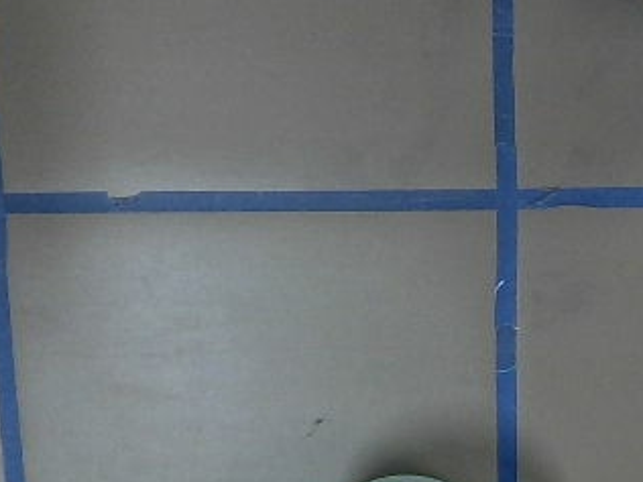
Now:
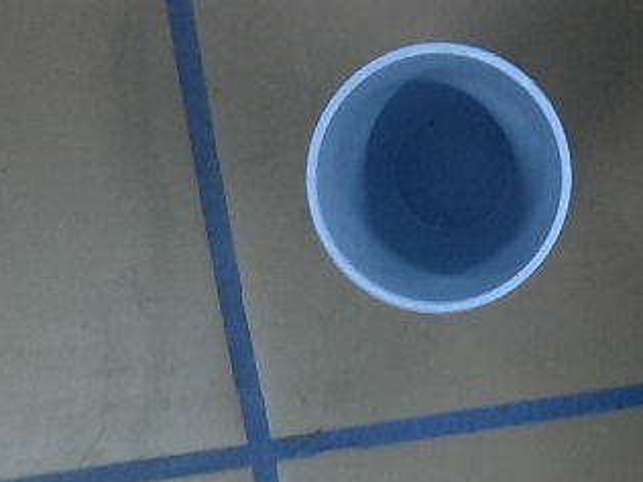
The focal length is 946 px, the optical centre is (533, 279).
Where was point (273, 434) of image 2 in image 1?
[519, 184]
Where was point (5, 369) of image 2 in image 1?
[303, 94]
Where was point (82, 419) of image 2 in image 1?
[361, 148]
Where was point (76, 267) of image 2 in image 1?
[378, 13]
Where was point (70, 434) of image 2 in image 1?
[348, 159]
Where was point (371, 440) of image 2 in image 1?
[601, 202]
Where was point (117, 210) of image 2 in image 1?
out of view
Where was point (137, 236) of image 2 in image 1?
out of view
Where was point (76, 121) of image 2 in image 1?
out of view
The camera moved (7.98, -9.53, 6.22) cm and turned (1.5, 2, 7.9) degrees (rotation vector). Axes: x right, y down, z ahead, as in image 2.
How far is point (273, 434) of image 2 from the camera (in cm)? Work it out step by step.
In image 1: (519, 184)
Lens distortion: small
Corrected for the turn = (519, 184) rotated by (-1.5, -2, -7.9) degrees = (475, 214)
Shift in y = 214 - 434 = -220 px
Pixels from centre = 214 - 279 = -65 px
Depth = (focal length · move down - pixels from centre · move ahead) / shift = (946 · (-9.53) - (-65) · 6.22) / (-220) = (-9015.38 - (-404.3)) / (-220) = -8611.08 / (-220) = 39.1 cm
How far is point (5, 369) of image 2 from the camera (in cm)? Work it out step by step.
In image 1: (303, 94)
Lens distortion: small
Corrected for the turn = (303, 94) rotated by (-1.5, -2, -7.9) degrees = (247, 154)
Shift in x = 247 - 5 = 242 px
Pixels from centre = 247 - 533 = -286 px
Depth = (focal length · move right - pixels from centre · move ahead) / shift = (946 · 7.98 - (-286) · 6.22) / 242 = (7549.08 - (-1778.92)) / 242 = 9328 / 242 = 38.5 cm
